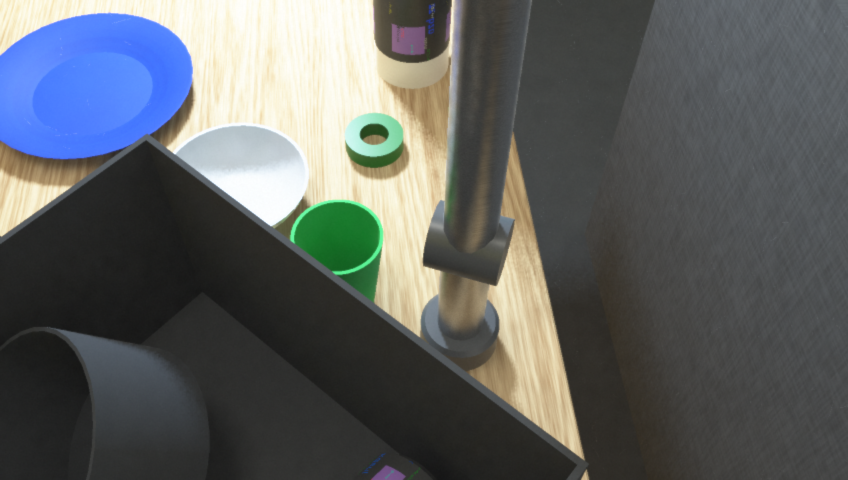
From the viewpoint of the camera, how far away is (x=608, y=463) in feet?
5.23

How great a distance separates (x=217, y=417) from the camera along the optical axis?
0.73m

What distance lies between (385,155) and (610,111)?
1360 millimetres

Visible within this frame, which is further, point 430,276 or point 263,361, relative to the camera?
point 430,276

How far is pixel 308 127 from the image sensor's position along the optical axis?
0.94m

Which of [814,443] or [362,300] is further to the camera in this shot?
[814,443]

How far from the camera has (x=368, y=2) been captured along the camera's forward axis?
106.6 centimetres

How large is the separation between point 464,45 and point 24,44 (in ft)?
2.37

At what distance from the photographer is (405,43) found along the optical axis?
0.92 m

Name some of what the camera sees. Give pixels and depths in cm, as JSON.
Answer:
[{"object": "plate", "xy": [91, 85], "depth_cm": 96.5}, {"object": "cup", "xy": [343, 241], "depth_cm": 77.4}]

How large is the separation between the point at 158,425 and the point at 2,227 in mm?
403

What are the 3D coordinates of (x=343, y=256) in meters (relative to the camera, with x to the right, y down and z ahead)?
(-0.076, 0.016, 0.790)

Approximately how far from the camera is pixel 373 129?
927 mm

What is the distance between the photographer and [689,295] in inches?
51.70

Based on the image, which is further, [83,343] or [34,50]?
[34,50]

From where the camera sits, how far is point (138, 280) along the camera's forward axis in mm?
719

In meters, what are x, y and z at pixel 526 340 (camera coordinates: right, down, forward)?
(0.096, 0.095, 0.788)

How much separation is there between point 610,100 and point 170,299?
5.275ft
